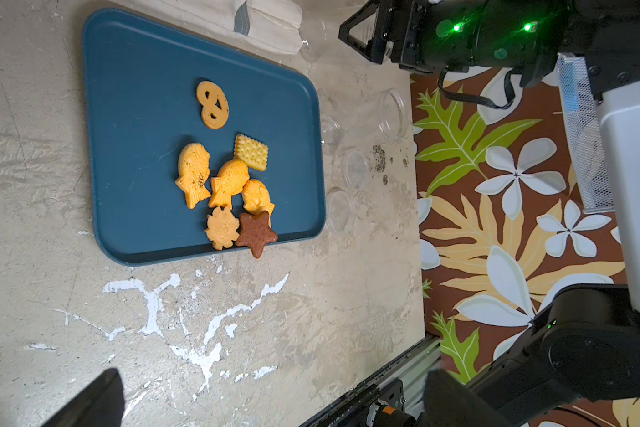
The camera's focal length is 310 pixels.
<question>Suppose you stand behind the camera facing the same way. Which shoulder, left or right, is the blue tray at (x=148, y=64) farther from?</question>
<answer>right</answer>
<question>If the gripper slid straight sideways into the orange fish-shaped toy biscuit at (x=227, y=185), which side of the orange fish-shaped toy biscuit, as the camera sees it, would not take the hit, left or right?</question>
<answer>left</answer>
